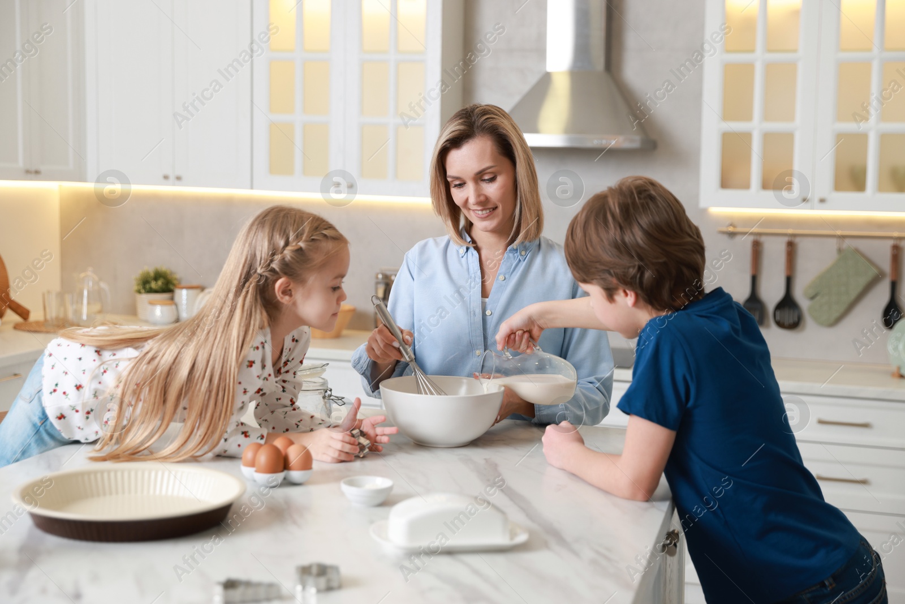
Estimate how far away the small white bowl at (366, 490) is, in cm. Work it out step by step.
Opposite edges: (340, 487), (392, 487)
Actual span ≈ 6.9 cm
Span in the image = 392 − 340 = 52 px
Focal length ≈ 800 px
Distance from the camera = focal length × actual span ÷ span in the image = 800 × 6.9 ÷ 52 = 106.2 cm
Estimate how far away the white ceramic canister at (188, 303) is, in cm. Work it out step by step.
Opposite edges: (181, 284), (181, 321)
Actual span ≈ 15.8 cm
Span in the image = 321 − 284 = 37 px
Distance from the camera = focal length × actual span ÷ span in the image = 800 × 15.8 ÷ 37 = 341.6 cm
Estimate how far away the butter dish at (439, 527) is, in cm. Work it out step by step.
Opposite edges: (370, 534), (524, 529)
Actual span ≈ 17.6 cm
Span in the image = √((524 − 370)² + (534 − 529)²) = 154 px
Distance from the camera = focal length × actual span ÷ span in the image = 800 × 17.6 ÷ 154 = 91.4 cm
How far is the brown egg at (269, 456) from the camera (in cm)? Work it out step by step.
Opposite edges: (269, 443), (269, 473)
Actual span ≈ 4.1 cm
Span in the image = 473 − 443 = 30 px
Distance from the camera = focal length × actual span ÷ span in the image = 800 × 4.1 ÷ 30 = 109.3 cm
